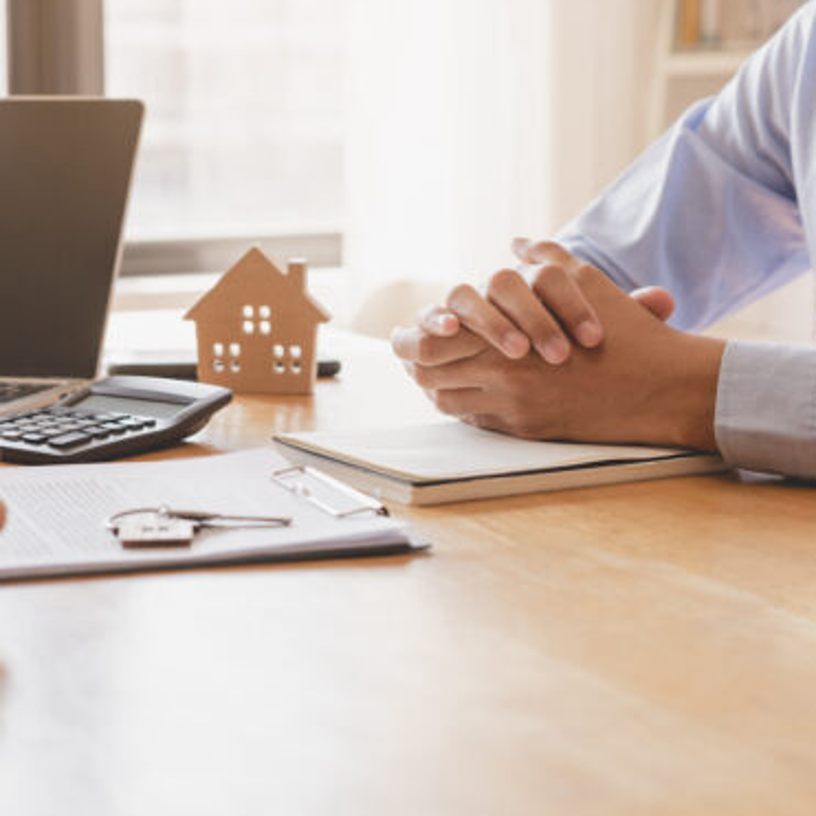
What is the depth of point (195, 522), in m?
0.837
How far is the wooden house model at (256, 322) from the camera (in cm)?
139.5
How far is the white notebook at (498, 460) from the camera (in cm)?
101.0
